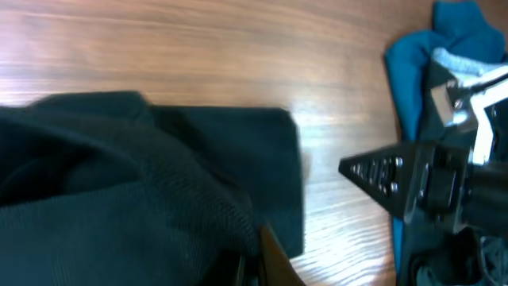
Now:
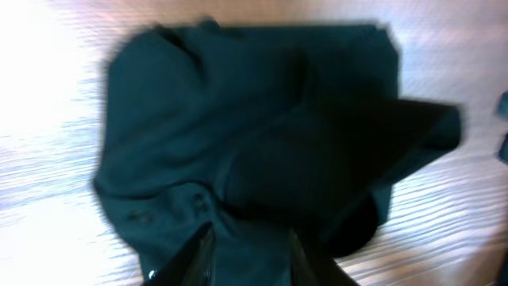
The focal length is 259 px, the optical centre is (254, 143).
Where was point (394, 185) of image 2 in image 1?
[305, 224]
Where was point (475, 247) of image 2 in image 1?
[373, 275]
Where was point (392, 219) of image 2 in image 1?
[307, 253]
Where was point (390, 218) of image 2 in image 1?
[305, 252]
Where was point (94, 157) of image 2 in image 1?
hidden
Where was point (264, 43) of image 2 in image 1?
[206, 118]
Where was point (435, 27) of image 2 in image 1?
[319, 112]
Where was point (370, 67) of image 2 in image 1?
[279, 136]
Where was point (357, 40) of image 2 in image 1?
[270, 118]
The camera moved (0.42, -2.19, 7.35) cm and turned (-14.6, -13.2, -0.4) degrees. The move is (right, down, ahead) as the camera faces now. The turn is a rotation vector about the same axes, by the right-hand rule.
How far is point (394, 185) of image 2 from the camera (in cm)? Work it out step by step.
In image 1: (305, 224)
Lens distortion: small
Corrected for the turn = (305, 224) rotated by (14.6, 13.2, 0.4) degrees = (367, 159)
Parallax in x = 367 - 394 = -27 px
Pixels from centre = 367 - 254 = 113 px
Depth = (focal length * move right - pixels from centre * move ahead) / parallax = (259 * 0.42 - 113 * 7.35) / (-27) = (108.78 - 830.55) / (-27) = -721.77 / (-27) = 26.7 cm
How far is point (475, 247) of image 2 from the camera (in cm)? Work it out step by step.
In image 1: (373, 275)
Lens distortion: small
Corrected for the turn = (373, 275) rotated by (14.6, 13.2, 0.4) degrees = (438, 213)
Parallax in x = 438 - 475 = -37 px
Pixels from centre = 438 - 254 = 184 px
Depth = (focal length * move right - pixels from centre * move ahead) / parallax = (259 * 0.42 - 184 * 7.35) / (-37) = (108.78 - 1352.4) / (-37) = -1243.62 / (-37) = 33.6 cm
